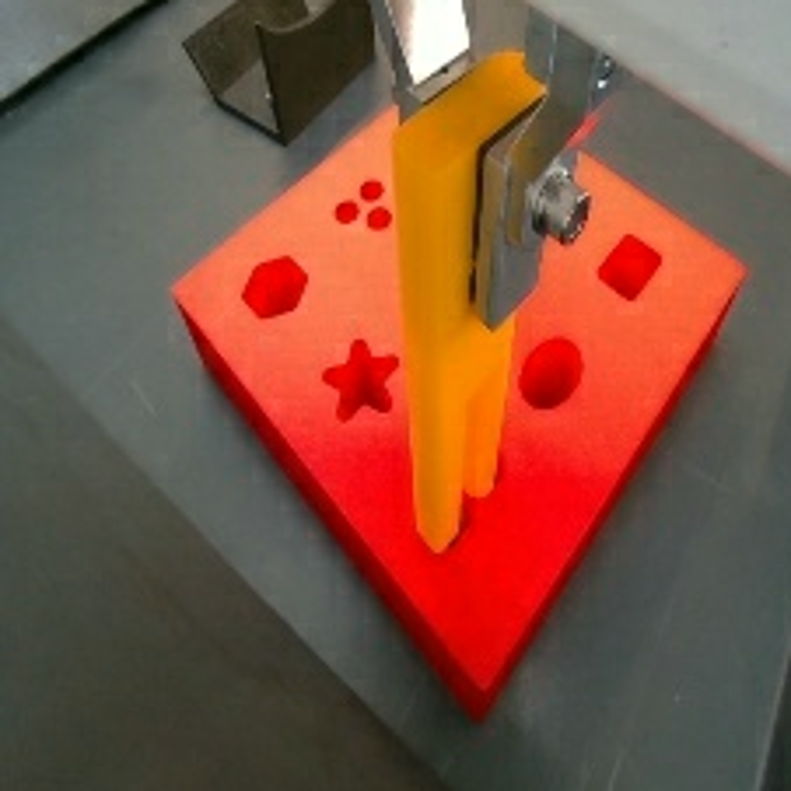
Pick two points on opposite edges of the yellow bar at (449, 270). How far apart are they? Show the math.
Actual span ≈ 13.3 cm
Edges: (420, 527), (472, 72)
Span in pixels = √((472 − 420)² + (527 − 72)²) = 458 px
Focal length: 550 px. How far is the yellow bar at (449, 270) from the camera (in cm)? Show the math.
Depth = focal length × actual span / span in pixels = 550 × 13.3 / 458 = 16.0 cm
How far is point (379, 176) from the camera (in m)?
0.341
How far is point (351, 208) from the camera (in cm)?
33.2
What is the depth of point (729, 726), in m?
0.244
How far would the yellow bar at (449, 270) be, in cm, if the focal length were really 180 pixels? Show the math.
Depth = focal length × actual span / span in pixels = 180 × 13.3 / 458 = 5.2 cm
